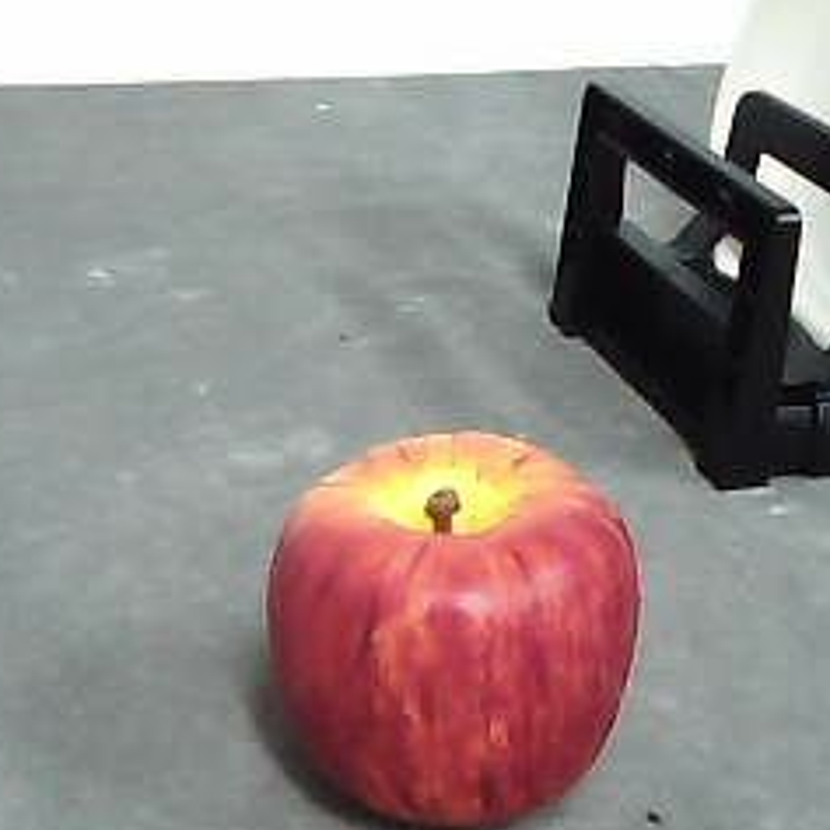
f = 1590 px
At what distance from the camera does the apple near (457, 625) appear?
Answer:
Roughly 0.277 metres
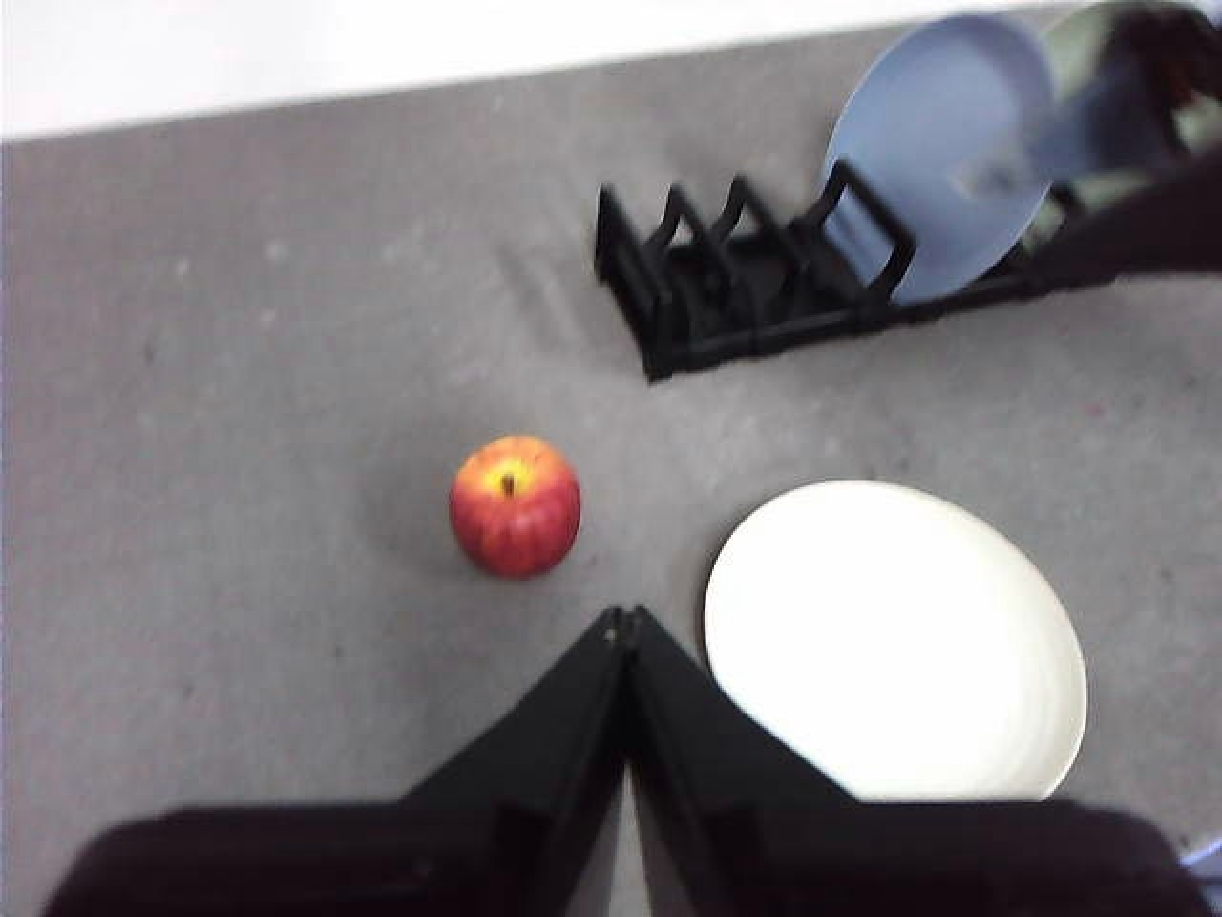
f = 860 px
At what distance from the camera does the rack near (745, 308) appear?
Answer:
Roughly 0.605 metres
